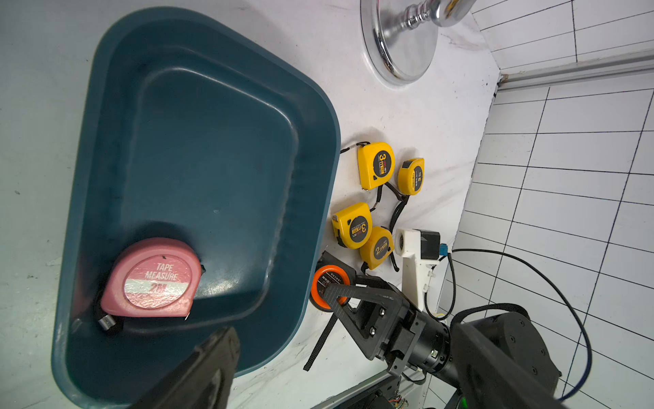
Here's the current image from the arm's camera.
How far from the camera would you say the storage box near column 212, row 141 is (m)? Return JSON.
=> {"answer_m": 0.205}
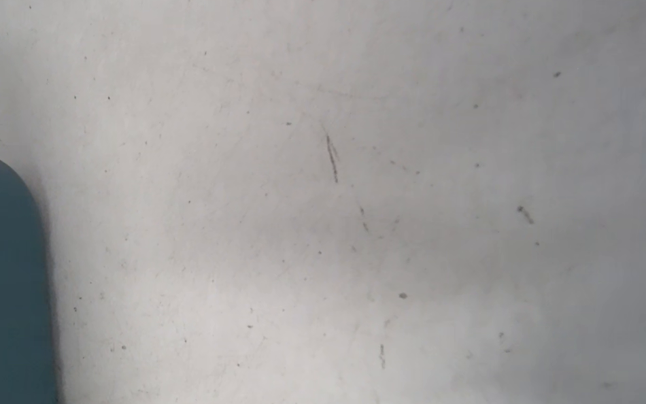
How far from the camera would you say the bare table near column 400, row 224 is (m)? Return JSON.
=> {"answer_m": 0.146}
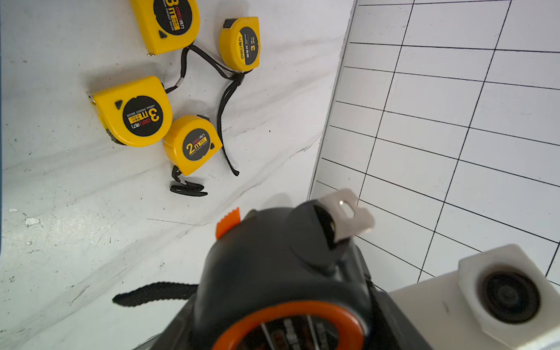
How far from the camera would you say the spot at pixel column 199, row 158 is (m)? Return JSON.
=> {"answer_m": 0.297}
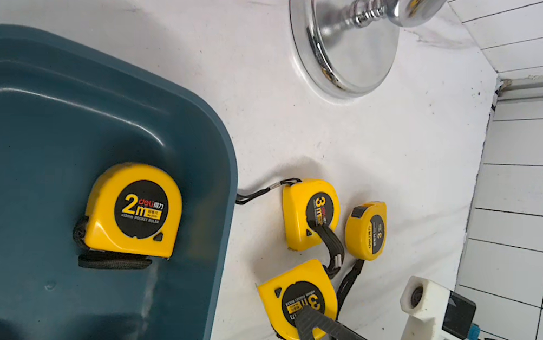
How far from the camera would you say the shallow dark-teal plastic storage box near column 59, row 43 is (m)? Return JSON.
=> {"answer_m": 0.155}
